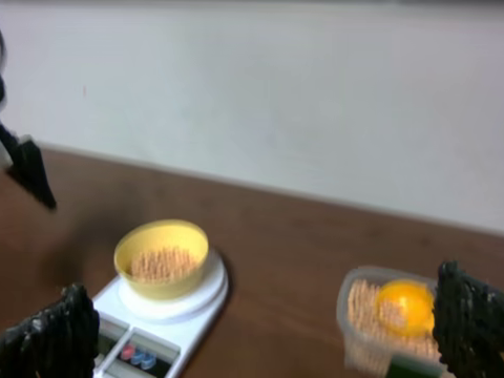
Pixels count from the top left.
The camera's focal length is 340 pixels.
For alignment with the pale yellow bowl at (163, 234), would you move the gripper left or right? For the pale yellow bowl at (163, 234), it's left.
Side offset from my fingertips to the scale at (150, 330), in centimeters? It comes to 12.3 cm left.
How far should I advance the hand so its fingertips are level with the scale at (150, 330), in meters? Still 0.221 m.
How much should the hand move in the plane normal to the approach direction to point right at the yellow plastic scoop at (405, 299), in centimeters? Go 18.1 cm right and 22.2 cm down.
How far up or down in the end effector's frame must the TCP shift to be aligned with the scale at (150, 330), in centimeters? You'd move 24.9 cm down.
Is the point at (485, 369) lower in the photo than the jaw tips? Yep.
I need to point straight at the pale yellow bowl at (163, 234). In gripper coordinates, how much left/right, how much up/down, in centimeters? Go 13.2 cm left and 19.2 cm down.
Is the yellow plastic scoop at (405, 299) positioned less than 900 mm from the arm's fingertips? yep
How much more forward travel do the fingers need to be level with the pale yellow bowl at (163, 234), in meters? 0.341 m or so.
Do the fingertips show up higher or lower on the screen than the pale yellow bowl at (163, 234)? In the picture, the fingertips appear lower than the pale yellow bowl at (163, 234).
